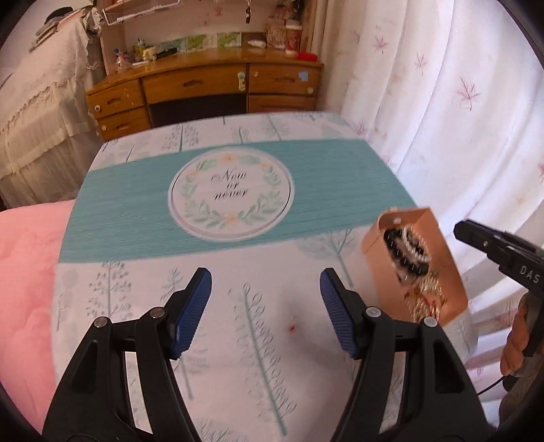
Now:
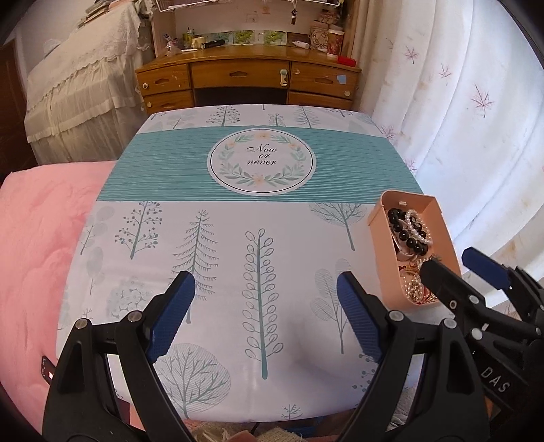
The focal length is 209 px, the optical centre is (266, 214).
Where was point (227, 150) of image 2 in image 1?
[189, 183]
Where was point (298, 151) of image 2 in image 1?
[271, 173]
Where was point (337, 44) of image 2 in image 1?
[295, 40]
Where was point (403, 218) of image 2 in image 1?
[399, 238]
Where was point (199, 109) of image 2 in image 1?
[152, 132]
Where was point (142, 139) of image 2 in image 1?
[95, 178]
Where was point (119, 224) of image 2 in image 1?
[86, 293]
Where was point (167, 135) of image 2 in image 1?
[120, 170]
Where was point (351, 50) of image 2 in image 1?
[310, 44]
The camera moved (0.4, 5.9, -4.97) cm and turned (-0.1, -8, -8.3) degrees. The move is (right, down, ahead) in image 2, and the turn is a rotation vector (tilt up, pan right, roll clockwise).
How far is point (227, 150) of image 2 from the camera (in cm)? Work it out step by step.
Match in image 1: (189, 183)
Lens distortion: small
Corrected for the turn = (189, 183) rotated by (0.1, 8, 8.3) degrees = (226, 176)
Disparity in y = 176 - 150 = 26 px
Pixels from centre = 176 - 214 = -38 px
Depth = (focal length * move down - pixels from centre * move ahead) / disparity = (209 * 5.9 - (-38) * (-4.97)) / 26 = (1233.1 - 188.86) / 26 = 1044.24 / 26 = 40.2 cm
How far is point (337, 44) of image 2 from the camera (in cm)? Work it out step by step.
Match in image 1: (295, 40)
Lens distortion: too large to triangulate
Estimated depth ≈ 81.9 cm
